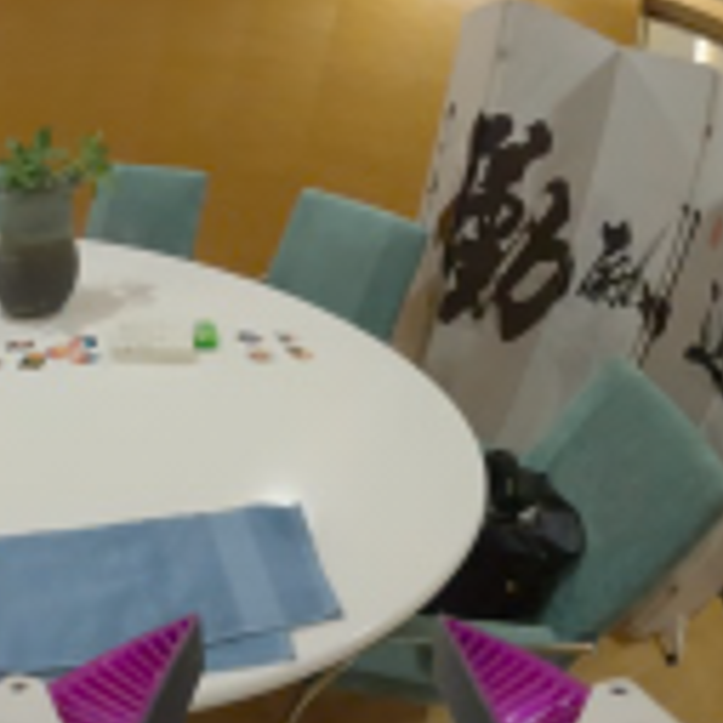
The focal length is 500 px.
Input: Which object has the greater depth, the round white table near (31, 441) or the light blue towel near (133, 583)?
Output: The round white table.
Input: Work out which of point (372, 99) and the potted plant near (42, 230) is closer to the camera.
Output: The potted plant near (42, 230).
Input: farther from camera: point (59, 418) or point (634, 372)?
Output: Point (634, 372).
